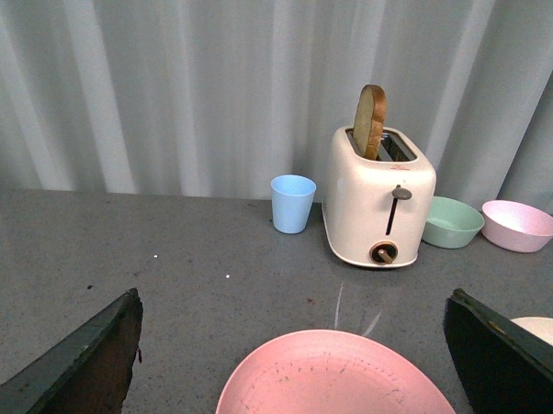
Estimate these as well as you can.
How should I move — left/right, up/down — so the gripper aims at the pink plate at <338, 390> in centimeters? Right by 7.6 cm, down by 27.5 cm.
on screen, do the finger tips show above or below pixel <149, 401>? Above.
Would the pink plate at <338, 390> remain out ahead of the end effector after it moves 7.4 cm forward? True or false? True.
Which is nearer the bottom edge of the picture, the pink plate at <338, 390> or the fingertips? The pink plate at <338, 390>.
